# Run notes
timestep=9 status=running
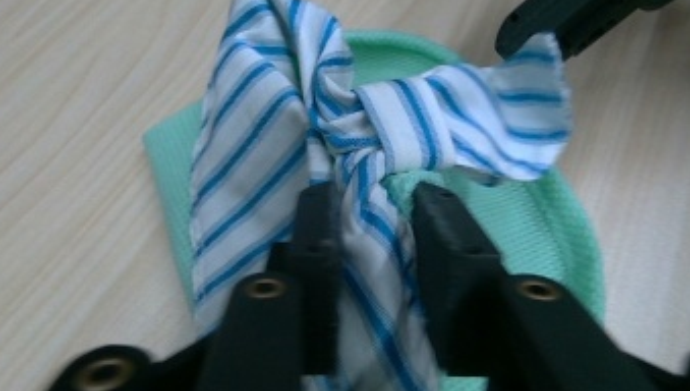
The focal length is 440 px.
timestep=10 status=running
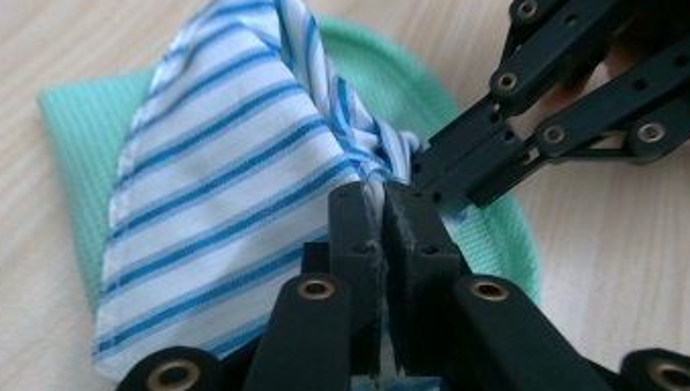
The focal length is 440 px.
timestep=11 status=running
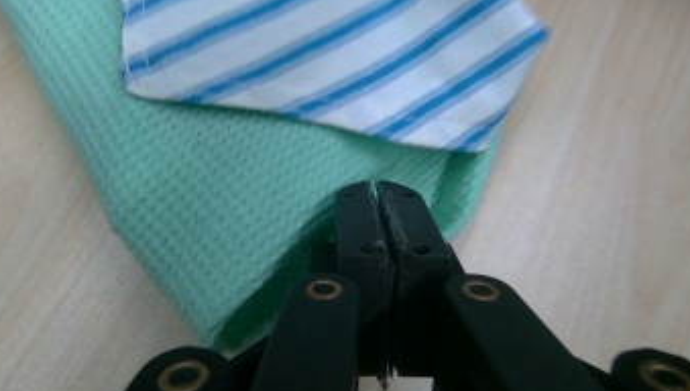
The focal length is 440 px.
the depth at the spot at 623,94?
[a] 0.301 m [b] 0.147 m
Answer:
b
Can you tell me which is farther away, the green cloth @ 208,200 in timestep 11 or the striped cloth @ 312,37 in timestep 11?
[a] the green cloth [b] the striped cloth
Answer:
b
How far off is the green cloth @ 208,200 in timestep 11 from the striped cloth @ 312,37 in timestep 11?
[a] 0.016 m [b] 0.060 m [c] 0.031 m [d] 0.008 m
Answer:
b
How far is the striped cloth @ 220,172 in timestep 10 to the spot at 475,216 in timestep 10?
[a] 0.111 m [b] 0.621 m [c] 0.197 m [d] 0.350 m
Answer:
a
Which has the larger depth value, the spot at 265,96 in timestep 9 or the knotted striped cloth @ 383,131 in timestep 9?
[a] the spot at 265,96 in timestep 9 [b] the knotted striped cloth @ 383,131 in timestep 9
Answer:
a
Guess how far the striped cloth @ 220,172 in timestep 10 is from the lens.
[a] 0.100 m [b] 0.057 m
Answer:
a
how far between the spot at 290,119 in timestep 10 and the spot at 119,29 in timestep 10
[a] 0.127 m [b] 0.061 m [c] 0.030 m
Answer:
a
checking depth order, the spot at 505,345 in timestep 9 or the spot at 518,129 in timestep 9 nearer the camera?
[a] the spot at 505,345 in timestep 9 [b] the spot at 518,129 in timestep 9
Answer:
a
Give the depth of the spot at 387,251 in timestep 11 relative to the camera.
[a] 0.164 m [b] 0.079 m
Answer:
b
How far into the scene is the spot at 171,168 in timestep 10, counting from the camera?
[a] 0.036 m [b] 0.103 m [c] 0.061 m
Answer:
b
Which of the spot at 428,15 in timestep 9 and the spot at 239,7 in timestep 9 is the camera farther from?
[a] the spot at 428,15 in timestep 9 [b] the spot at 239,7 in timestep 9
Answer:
a
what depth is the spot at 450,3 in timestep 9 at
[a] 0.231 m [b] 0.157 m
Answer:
a
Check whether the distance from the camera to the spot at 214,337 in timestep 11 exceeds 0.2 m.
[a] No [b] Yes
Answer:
a
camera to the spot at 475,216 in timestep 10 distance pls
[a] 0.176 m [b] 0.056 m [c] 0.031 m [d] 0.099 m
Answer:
a
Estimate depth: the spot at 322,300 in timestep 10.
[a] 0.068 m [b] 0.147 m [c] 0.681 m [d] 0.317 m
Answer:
a
